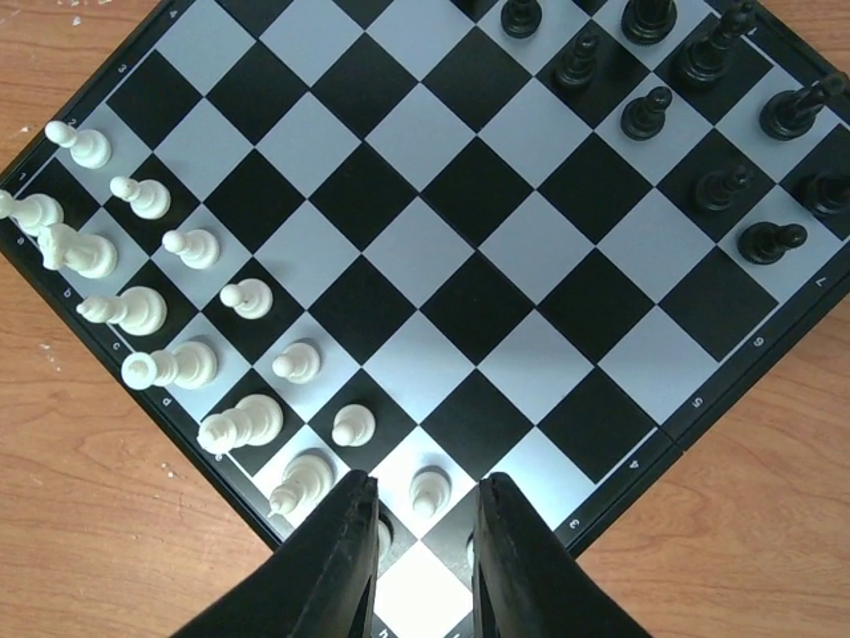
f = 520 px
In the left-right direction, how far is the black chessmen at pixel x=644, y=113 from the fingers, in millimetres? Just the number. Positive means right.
77
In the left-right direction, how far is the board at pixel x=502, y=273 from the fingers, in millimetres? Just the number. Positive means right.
27
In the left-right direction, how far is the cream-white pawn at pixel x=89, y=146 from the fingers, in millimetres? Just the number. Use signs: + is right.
-140
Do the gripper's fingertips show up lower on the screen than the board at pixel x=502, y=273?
yes
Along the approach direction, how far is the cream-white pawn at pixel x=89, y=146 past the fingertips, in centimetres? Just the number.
14.7
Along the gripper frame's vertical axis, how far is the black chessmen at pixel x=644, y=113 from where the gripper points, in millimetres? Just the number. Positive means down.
-52
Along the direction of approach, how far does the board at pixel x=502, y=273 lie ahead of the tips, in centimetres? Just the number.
11.6
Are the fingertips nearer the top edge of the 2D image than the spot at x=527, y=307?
no
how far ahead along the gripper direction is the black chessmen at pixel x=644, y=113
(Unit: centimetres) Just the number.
13.2
